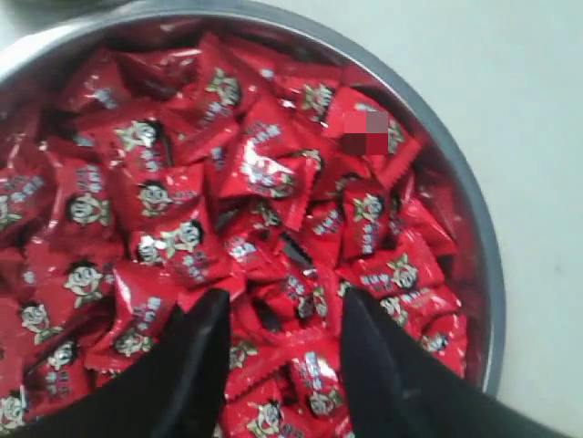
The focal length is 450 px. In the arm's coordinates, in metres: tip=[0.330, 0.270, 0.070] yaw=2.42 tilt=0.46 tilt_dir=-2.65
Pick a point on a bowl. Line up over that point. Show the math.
Bowl: pixel (140, 25)
Where the gripper would land: (257, 288)
Offset right in the picture ~ -0.050 m
Offset up in the picture ~ 0.100 m
Picture right, in the arm's axes = (cos(yaw), sin(yaw)) = (cos(2.42), sin(2.42)) = (-0.751, 0.661)
Picture up, in the arm's axes = (-sin(yaw), cos(yaw)) = (-0.661, -0.751)
Move = offset right * picture right + offset up * picture up = -0.050 * (-0.751, 0.661) + 0.100 * (-0.661, -0.751) = (-0.029, -0.108) m
Target = tip + move = (0.330, 0.270) + (-0.029, -0.108) = (0.301, 0.162) m
Length of the move = sqrt((-0.029)**2 + (-0.108)**2) = 0.112 m
Lined up already (within 0.02 m)? 0.112 >= 0.02, so no
